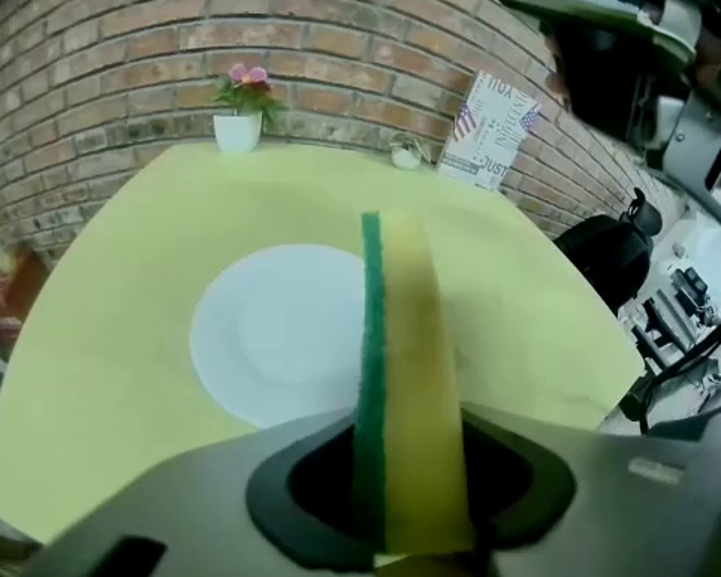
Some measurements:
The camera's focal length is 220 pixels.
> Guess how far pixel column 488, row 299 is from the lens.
~222 mm.
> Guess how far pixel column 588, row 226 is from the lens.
~500 mm.
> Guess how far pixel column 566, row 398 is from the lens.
~150 mm.
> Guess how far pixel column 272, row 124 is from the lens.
~410 mm.
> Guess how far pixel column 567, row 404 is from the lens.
~146 mm.
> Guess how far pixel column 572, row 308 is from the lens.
~245 mm.
